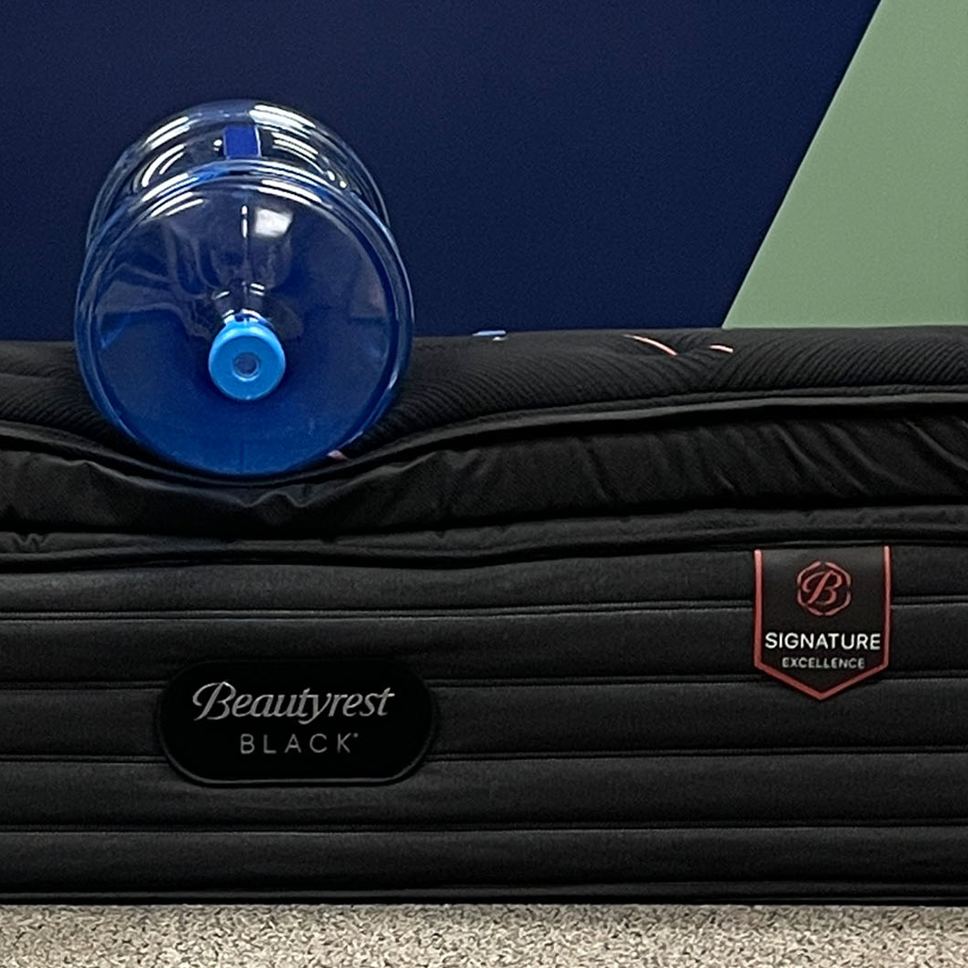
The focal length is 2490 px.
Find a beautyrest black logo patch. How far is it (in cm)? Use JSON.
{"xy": [296, 721], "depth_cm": 189.4}
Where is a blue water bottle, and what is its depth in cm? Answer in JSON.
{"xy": [241, 292], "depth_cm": 186.5}
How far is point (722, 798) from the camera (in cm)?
190.8
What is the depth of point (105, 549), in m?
1.885
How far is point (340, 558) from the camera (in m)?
1.891
